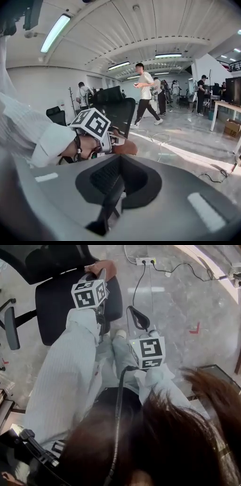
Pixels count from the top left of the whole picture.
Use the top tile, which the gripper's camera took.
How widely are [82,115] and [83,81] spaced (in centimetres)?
417.1

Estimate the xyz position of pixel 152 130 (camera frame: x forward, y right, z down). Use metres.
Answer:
(1.831, 0.866, 0.267)

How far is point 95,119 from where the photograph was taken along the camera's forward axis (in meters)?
0.180

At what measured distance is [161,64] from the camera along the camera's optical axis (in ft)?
11.518

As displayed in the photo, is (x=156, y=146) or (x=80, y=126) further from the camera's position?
(x=156, y=146)

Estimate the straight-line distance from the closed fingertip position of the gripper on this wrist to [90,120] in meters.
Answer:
0.106

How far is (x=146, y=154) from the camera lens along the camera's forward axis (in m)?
1.109

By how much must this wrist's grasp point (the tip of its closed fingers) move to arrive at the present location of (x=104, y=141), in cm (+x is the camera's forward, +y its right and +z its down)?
(8.0, -4.0, 0.8)

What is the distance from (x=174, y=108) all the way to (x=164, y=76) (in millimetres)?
2968

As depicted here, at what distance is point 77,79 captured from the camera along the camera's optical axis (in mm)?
2962

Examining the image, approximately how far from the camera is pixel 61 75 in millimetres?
2213

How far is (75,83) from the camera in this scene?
2.893m

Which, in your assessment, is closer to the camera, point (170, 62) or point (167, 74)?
point (170, 62)

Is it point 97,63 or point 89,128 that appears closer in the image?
point 89,128

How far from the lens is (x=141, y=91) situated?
5.595 feet

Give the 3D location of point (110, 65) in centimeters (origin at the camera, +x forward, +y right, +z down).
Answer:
(350.2, -57.8, -323.2)

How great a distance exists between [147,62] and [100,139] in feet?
16.521

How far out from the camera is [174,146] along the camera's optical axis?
1.104 meters

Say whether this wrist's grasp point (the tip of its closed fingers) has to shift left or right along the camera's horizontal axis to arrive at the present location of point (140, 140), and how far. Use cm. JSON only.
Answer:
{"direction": "right", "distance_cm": 44.9}

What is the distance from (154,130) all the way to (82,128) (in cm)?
192.9

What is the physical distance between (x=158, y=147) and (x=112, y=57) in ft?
13.134

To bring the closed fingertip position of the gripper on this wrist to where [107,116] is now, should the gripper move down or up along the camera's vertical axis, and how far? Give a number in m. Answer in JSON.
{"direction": "up", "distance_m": 0.094}

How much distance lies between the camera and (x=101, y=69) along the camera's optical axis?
152.21 inches

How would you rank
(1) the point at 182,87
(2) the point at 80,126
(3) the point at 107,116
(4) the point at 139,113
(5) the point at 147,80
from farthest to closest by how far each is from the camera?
(1) the point at 182,87
(4) the point at 139,113
(5) the point at 147,80
(3) the point at 107,116
(2) the point at 80,126

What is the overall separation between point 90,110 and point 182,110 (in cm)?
424.5

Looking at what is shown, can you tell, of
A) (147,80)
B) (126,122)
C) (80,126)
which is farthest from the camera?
(147,80)

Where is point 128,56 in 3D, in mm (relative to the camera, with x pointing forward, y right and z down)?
(2755, 369, -3163)
